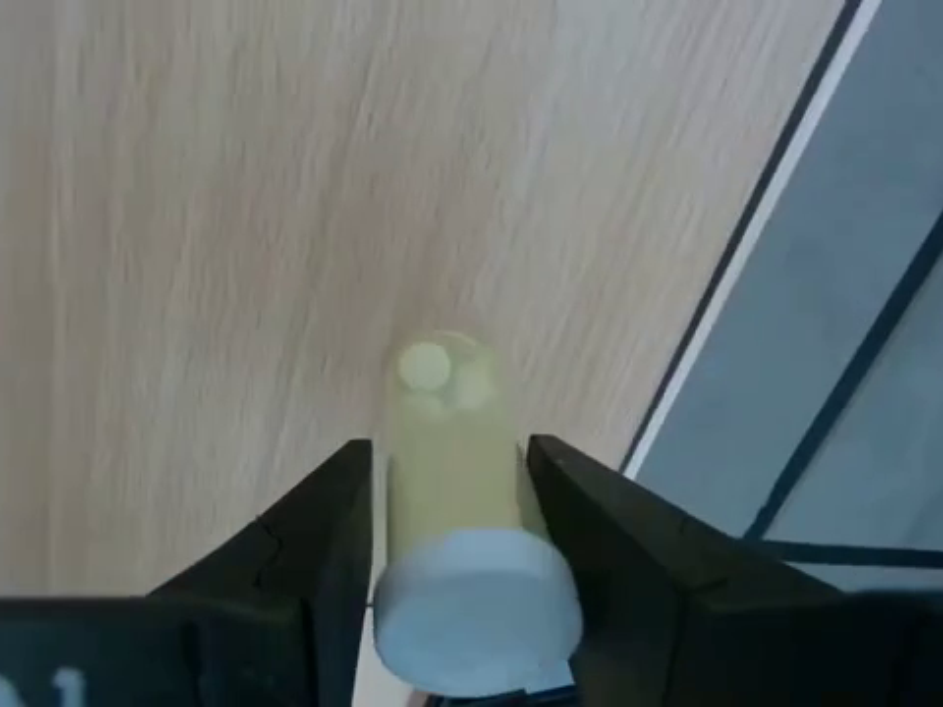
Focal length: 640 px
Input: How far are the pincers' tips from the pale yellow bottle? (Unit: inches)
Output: 1.4
